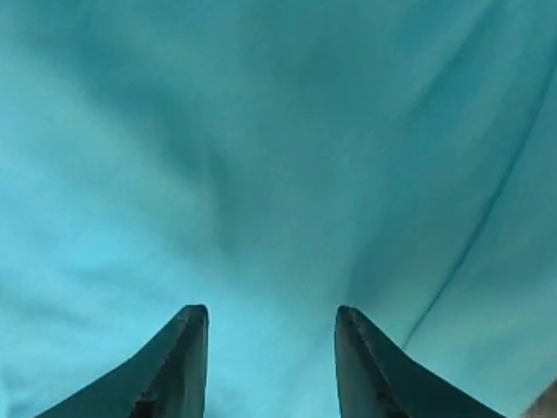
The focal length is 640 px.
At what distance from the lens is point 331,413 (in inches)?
7.53

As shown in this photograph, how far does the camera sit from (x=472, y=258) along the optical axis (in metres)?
0.154

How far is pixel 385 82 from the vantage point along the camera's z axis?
0.137m

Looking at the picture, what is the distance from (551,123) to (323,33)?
0.051m

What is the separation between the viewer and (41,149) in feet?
0.549

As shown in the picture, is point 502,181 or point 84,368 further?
point 84,368

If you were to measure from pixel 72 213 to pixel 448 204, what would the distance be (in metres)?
0.099

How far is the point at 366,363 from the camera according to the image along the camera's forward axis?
4.23 inches

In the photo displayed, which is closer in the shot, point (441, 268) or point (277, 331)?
point (441, 268)

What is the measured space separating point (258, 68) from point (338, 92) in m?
0.018

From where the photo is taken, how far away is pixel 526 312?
15.7 cm

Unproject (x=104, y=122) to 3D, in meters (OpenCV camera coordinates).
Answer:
(-0.043, -0.021, 0.158)

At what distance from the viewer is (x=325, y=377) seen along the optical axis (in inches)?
7.25

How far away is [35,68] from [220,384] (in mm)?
103

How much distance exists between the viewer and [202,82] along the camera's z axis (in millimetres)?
147

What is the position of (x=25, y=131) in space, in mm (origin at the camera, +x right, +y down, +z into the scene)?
(-65, -20, 165)

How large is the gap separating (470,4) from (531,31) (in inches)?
0.51

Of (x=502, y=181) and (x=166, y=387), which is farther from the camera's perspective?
(x=502, y=181)

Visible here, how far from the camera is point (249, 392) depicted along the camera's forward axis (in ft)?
0.627

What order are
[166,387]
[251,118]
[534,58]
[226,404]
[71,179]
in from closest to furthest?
[166,387] → [534,58] → [251,118] → [71,179] → [226,404]

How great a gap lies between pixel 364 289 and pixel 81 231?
8.0 centimetres

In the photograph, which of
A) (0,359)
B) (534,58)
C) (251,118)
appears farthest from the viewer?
(0,359)

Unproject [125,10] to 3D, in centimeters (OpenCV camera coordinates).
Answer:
(-3.4, -4.3, 14.2)
